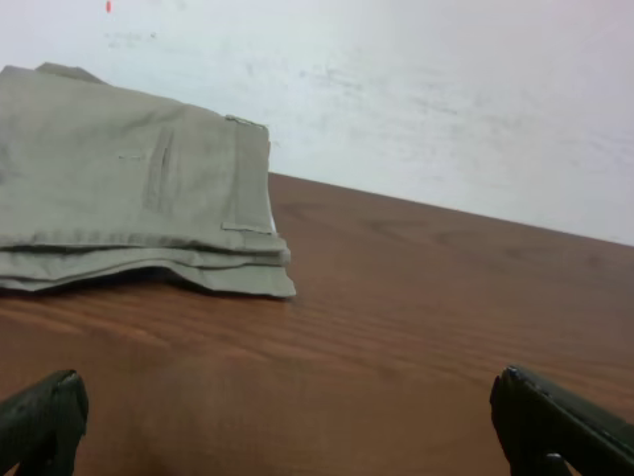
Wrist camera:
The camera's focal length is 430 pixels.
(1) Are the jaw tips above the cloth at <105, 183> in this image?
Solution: no
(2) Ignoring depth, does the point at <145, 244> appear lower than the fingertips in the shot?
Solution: no
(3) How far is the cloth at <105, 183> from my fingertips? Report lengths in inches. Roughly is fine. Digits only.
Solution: 12
